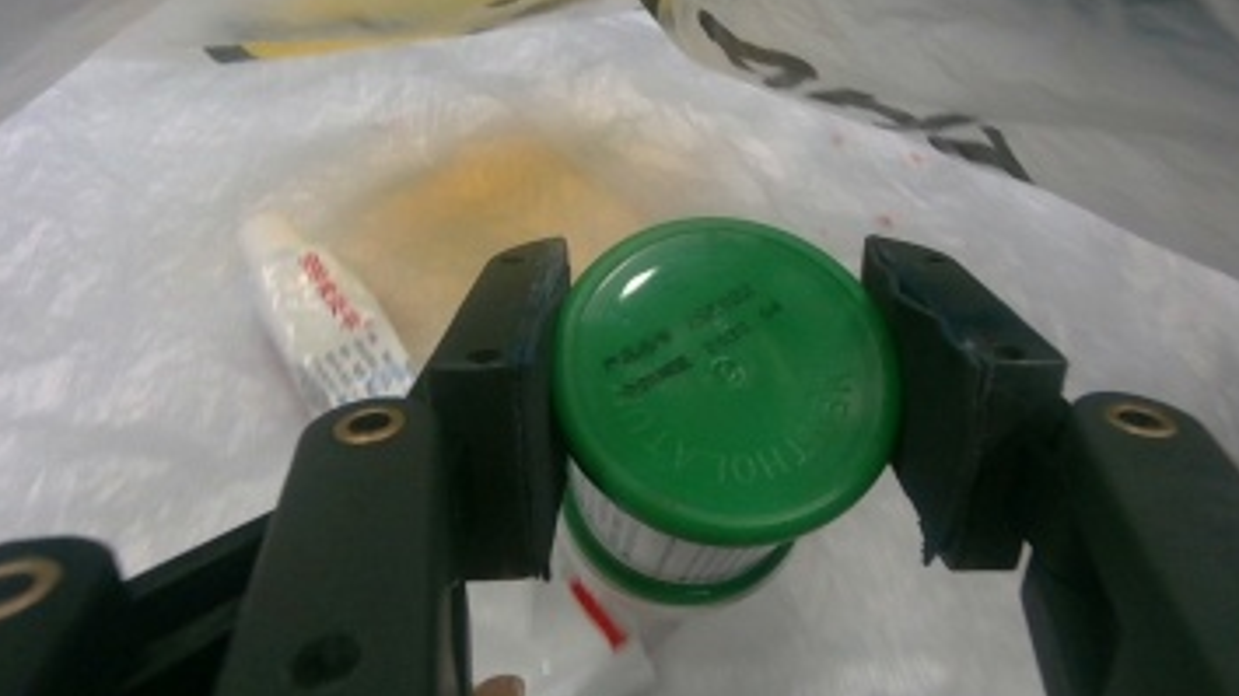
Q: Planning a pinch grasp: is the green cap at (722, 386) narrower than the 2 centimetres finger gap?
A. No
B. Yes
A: A.
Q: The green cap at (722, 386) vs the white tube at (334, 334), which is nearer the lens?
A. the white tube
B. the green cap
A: B.
